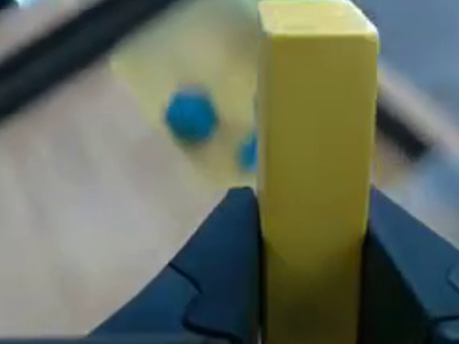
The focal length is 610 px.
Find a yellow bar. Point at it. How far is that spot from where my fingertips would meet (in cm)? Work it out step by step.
Where the fingertips would meet: pixel (295, 210), depth ≈ 10.9 cm
Yellow bar: pixel (316, 90), depth ≈ 8.1 cm
Ahead = object depth - fingertip depth = 8.1 - 10.9 = -2.8 cm
Right of the fingertips ≈ 0.0 cm
Down from the fingertips ≈ -2.1 cm
Total distance = √(ahead² + right² + down²) = √((-2.8)² + 0.0² + (-2.1)²) = 3.5 cm
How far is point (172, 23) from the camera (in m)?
0.597
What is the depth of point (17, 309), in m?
0.443
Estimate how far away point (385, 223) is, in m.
0.087
